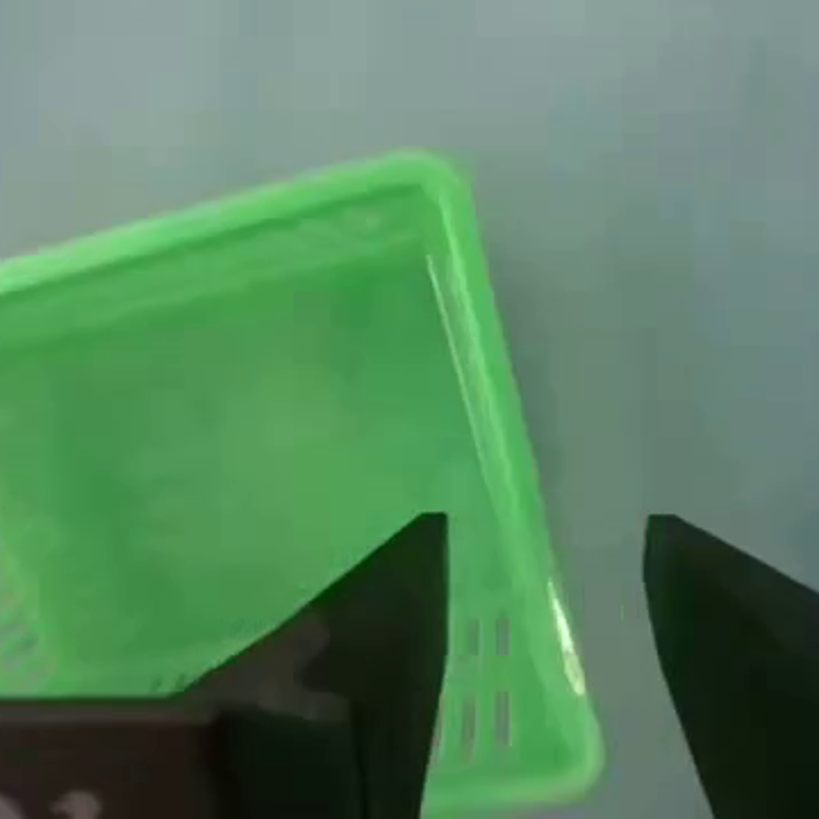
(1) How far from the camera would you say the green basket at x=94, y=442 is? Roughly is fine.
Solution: 18cm
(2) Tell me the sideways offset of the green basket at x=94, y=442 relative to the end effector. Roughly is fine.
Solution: 11cm to the left
